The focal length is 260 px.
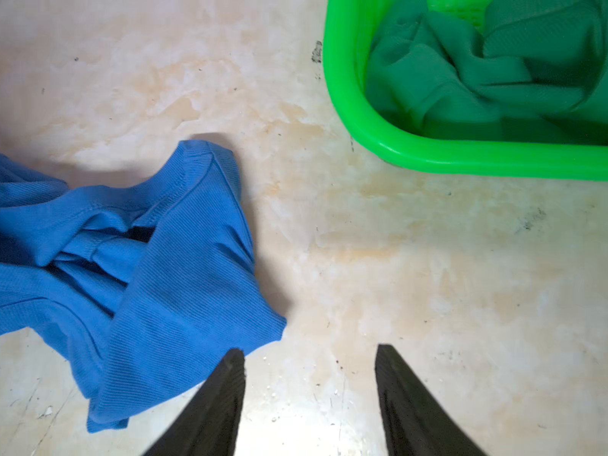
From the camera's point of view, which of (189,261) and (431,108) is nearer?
(431,108)

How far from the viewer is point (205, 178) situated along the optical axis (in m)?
0.212

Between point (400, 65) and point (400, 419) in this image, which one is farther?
point (400, 65)

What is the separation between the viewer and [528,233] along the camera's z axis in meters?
0.200

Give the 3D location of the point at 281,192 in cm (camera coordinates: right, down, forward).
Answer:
(-2.0, -3.0, 23.1)

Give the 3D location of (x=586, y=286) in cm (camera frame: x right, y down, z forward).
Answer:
(21.4, 4.2, 19.0)

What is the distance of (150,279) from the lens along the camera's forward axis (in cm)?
19.2

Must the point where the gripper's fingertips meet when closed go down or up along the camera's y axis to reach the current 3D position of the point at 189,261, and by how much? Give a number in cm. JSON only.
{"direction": "up", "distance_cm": 2.4}

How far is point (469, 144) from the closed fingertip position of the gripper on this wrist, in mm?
127

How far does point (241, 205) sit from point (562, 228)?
26.4cm

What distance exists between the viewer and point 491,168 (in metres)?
0.129

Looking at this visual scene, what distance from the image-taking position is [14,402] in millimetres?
232

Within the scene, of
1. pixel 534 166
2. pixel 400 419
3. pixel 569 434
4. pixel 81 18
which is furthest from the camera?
pixel 81 18

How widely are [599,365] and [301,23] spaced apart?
0.365 m

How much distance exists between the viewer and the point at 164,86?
26.2 centimetres

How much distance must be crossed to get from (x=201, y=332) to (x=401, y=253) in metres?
0.168

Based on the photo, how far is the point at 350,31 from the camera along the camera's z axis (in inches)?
5.62

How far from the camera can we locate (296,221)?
8.87 inches

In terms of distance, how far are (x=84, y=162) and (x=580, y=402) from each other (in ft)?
1.513

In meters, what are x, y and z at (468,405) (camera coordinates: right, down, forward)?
(0.122, 0.123, 0.190)

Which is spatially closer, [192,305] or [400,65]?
[400,65]

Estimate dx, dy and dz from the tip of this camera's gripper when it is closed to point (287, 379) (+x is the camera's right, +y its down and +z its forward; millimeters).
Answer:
(-13, 65, 113)

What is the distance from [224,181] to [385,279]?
15.3cm

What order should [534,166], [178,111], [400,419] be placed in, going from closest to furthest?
[400,419]
[534,166]
[178,111]

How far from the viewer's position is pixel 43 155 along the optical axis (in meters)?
0.267

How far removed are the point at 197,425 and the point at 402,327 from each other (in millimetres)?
177

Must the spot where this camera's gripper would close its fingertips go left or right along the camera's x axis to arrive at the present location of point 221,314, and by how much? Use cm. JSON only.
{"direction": "left", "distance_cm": 6.3}
